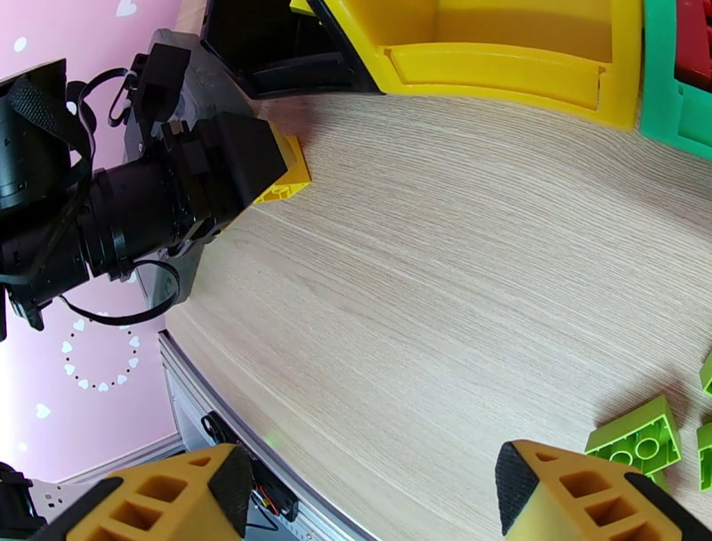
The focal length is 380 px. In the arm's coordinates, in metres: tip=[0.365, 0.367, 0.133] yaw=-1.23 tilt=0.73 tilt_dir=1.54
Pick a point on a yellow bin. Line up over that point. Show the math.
Yellow bin: at (498, 67)
Where the gripper would land: (523, 331)
Offset right in the image ≈ 0.000 m
Offset up in the image ≈ 0.120 m
Image right, in the arm's axes = (cos(yaw), sin(yaw)) = (cos(-1.23), sin(-1.23)) = (0.334, -0.942)
Image up, in the arm's axes = (-sin(yaw), cos(yaw)) = (0.942, 0.334)
Move = offset right × image right + offset up × image up = 0.000 × (0.334, -0.942) + 0.120 × (0.942, 0.334) = (0.113, 0.040) m
Target = tip + move = (0.365, 0.367) + (0.113, 0.040) = (0.478, 0.407) m
Length of the move = √(0.113² + 0.040²) = 0.120 m
Lined up to begin with (within 0.02 m)? 0.120 ≥ 0.02, so no
